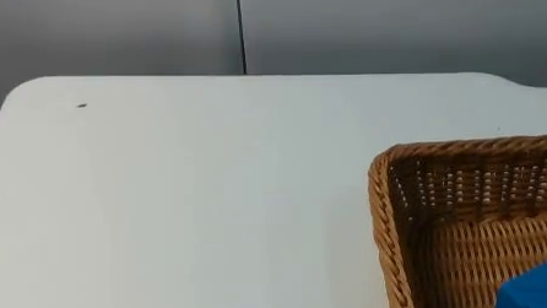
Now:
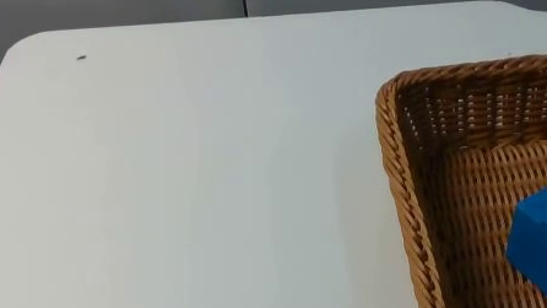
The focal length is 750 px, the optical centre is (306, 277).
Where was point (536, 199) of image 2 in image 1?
[520, 282]
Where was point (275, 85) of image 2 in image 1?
[270, 145]
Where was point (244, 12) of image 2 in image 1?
[243, 69]
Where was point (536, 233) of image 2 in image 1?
out of view
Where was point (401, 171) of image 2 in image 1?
[391, 245]
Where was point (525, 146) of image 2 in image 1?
[511, 223]
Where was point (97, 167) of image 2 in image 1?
[91, 219]
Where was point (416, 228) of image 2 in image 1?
[403, 304]
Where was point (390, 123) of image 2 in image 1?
[382, 196]
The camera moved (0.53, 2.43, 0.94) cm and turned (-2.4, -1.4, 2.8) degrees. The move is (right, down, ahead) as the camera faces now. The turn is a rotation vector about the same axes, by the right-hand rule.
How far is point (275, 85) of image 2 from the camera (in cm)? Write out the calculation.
Same point in image 1: (270, 145)
Lens distortion: small
Corrected for the turn = (270, 145) rotated by (2.4, 1.4, -2.8) degrees = (281, 114)
Disparity in y = 114 - 85 = 29 px
Pixels from centre = 114 - 277 = -163 px
Depth = (focal length × move down - pixels from centre × move ahead) / disparity = (750 × 2.43 - (-163) × 0.94) / 29 = (1822.5 - (-153.22)) / 29 = 1975.72 / 29 = 68.1 cm
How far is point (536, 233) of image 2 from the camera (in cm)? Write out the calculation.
Same point in image 1: out of view, so can't triangulate
Depth ≈ 46.7 cm
